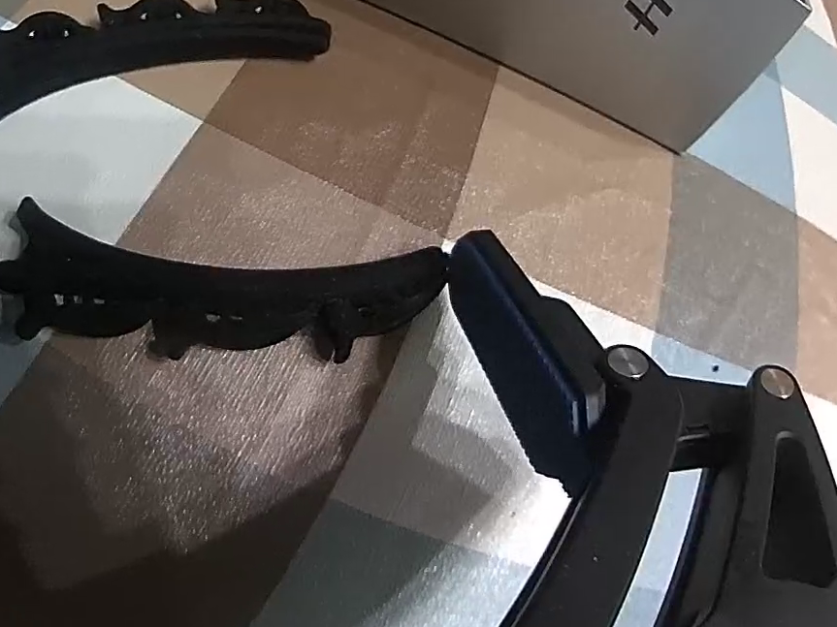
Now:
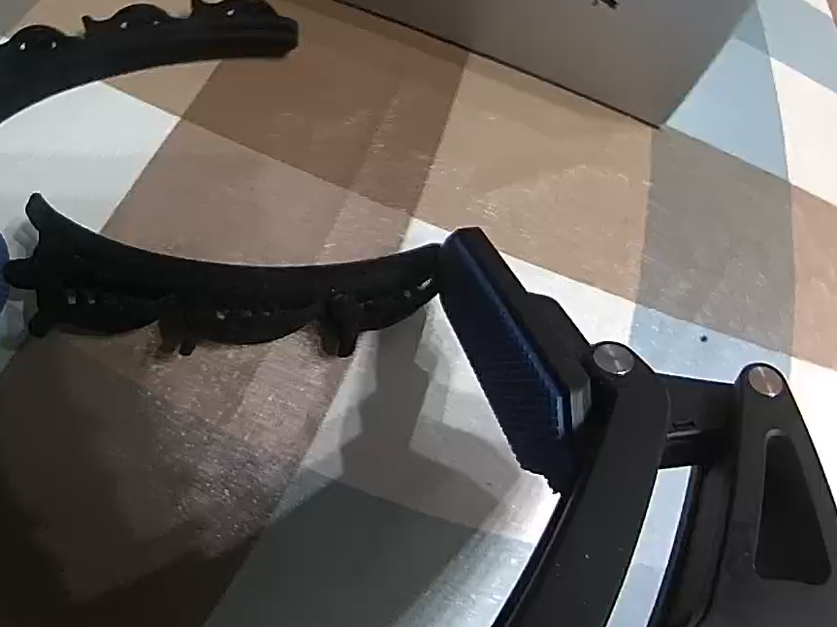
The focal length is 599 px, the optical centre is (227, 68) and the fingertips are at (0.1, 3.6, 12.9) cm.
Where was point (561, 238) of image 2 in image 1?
[587, 265]
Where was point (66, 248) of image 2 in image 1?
[57, 251]
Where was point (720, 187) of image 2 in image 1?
[734, 217]
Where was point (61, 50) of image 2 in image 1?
[73, 41]
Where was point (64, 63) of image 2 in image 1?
[76, 55]
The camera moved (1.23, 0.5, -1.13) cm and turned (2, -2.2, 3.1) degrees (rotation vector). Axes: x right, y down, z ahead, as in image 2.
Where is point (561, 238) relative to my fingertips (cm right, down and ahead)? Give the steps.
In image 1: (587, 265)
Lens distortion: too large to triangulate
Estimated depth ≈ 12.7 cm
Right of the camera ≈ 8.2 cm
Down from the camera ≈ 4.2 cm
From the fingertips = (right, down, depth) − fingertips = (8.2, 4.2, 12.7) − (0.1, 3.6, 12.9) = (8.1, 0.6, -0.2) cm
If I closed now, would that point be between the fingertips? no
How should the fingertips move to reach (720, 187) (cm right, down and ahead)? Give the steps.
In image 1: (734, 217)
Lens distortion: too large to triangulate
Estimated depth ≈ 13.2 cm
Right of the camera ≈ 14.8 cm
Down from the camera ≈ 3.6 cm
From the fingertips = (right, down, depth) − fingertips = (14.8, 3.6, 13.2) − (0.1, 3.6, 12.9) = (14.7, 0.0, 0.3) cm
If I closed now, would that point be between the fingertips? no
